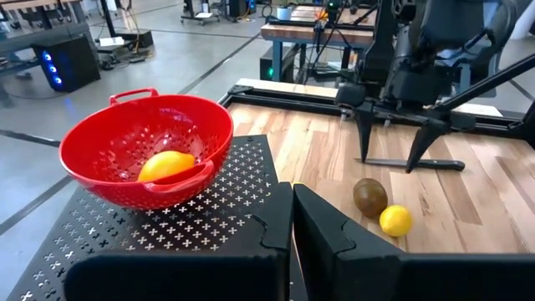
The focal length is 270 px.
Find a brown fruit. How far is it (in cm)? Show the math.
Location: (370, 196)
Edges: (358, 181), (381, 212)
Apparent size = √((381 - 358)² + (212 - 181)²) = 39 px
True size ≈ 5.9 cm
Distance from the camera = focal length × true size / apparent size = 270 × 5.9 / 39 = 40.8 cm
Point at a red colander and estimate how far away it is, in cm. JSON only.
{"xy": [147, 125], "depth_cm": 31.1}
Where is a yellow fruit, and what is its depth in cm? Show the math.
Location: (394, 218)
Edges: (379, 220), (411, 220)
Apparent size = 411 - 379 = 32 px
True size ≈ 4.4 cm
Distance from the camera = focal length × true size / apparent size = 270 × 4.4 / 32 = 37.1 cm
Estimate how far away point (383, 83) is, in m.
0.641
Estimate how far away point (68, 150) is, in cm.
23.5
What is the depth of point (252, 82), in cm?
93.1
